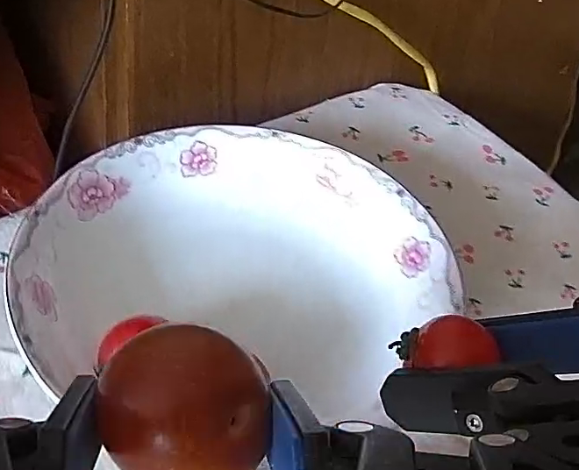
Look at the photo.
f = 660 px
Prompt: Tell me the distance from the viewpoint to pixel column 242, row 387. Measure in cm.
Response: Roughly 13.4 centimeters from the viewpoint.

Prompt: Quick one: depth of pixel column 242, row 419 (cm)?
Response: Looks like 13.0 centimeters.

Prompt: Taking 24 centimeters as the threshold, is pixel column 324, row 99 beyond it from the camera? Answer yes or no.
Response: yes

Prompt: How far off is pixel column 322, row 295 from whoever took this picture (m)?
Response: Pixel column 322, row 295 sits about 0.285 meters away.

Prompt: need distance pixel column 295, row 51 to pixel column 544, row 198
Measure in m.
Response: It comes to 0.167 meters.

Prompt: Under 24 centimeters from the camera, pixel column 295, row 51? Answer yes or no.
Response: no

